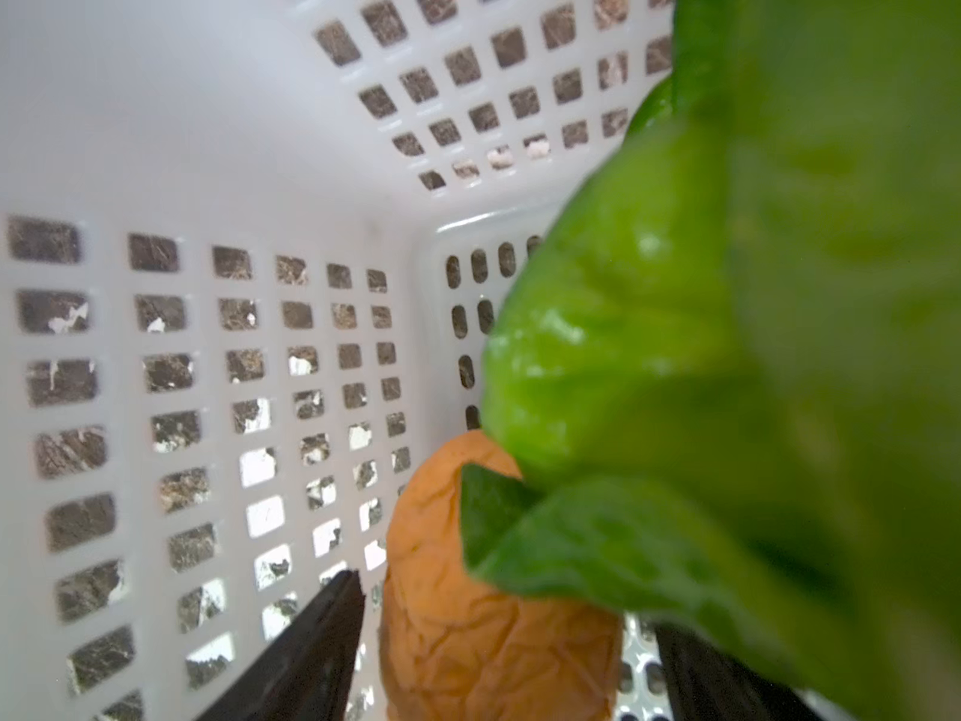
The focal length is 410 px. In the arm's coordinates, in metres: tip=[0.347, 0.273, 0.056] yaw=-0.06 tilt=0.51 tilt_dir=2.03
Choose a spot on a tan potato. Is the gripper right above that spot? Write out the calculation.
Tan potato: pixel (460, 644)
Where the gripper would land: (500, 592)
Error right in the image ≈ 0.002 m
Error up in the image ≈ 0.008 m (as if seen from straight overhead; perspective puts the point's pixel below the landing spot)
Image right, in the arm's axes = (cos(yaw), sin(yaw)) = (cos(-0.06), sin(-0.06)) = (0.998, -0.060)
Image up, in the arm's axes = (-sin(yaw), cos(yaw)) = (0.060, 0.998)
Move = error right × image right + error up × image up = 0.002 × (0.998, -0.060) + 0.008 × (0.060, 0.998) = (0.002, 0.008) m
New position = tip + move = (0.347, 0.273) + (0.002, 0.008) = (0.349, 0.281) m
Distance to move = √(0.002² + 0.008²) = 0.008 m
Lined up (within 0.02 m)? 0.008 < 0.02, so yes
